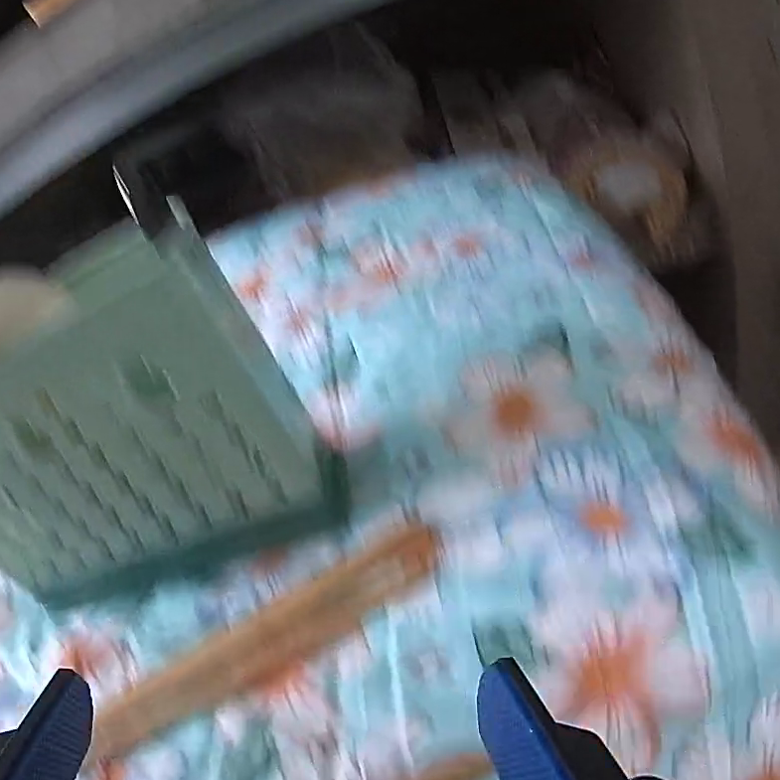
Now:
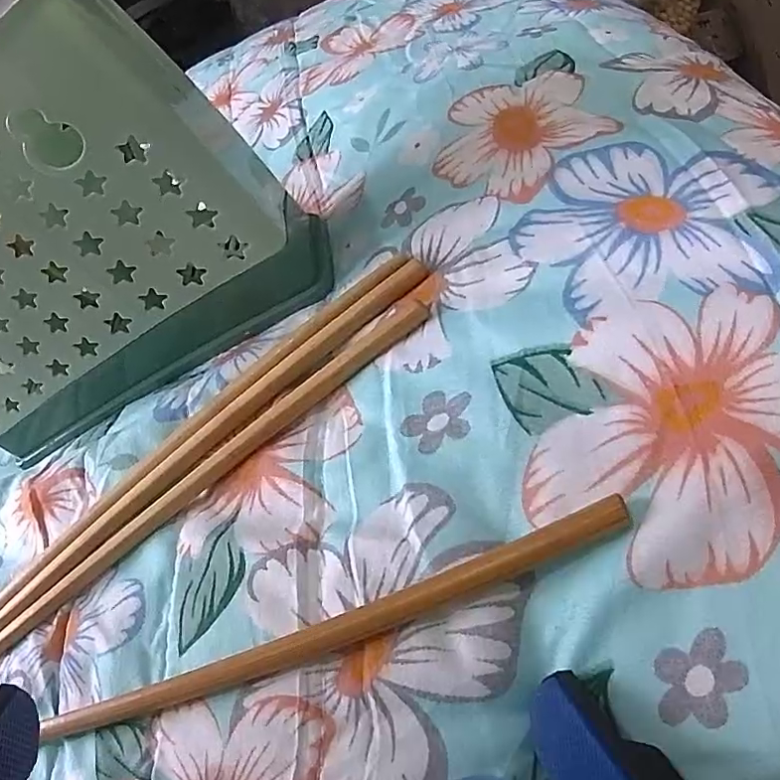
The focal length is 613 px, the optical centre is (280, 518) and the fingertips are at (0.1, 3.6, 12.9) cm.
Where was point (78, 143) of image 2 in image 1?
[167, 385]
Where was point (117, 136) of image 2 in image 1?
[202, 388]
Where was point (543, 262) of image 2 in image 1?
[518, 546]
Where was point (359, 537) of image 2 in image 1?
[366, 743]
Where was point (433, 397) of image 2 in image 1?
[426, 642]
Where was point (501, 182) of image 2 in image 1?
[495, 459]
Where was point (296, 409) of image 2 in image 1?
[320, 634]
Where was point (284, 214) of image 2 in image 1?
[316, 457]
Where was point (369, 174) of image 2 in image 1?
[387, 426]
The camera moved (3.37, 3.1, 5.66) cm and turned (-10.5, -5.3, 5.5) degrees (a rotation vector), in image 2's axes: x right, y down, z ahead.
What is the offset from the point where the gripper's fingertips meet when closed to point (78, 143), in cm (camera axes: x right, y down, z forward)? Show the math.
In image 1: (167, 385)
Lens distortion: too large to triangulate
Estimated depth ≈ 15.3 cm
Right of the camera ≈ -6.1 cm
Down from the camera ≈ -11.4 cm
Offset = (right, down, depth) − fingertips = (-6.1, -11.4, 15.3) − (0.1, 3.6, 12.9) = (-6.2, -15.0, 2.4) cm
Between the fingers? no
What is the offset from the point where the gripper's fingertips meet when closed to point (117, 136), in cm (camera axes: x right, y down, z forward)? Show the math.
In image 1: (202, 388)
Lens distortion: too large to triangulate
Estimated depth ≈ 15.3 cm
Right of the camera ≈ -4.9 cm
Down from the camera ≈ -11.5 cm
Offset = (right, down, depth) − fingertips = (-4.9, -11.5, 15.3) − (0.1, 3.6, 12.9) = (-5.0, -15.1, 2.4) cm
Between the fingers? no
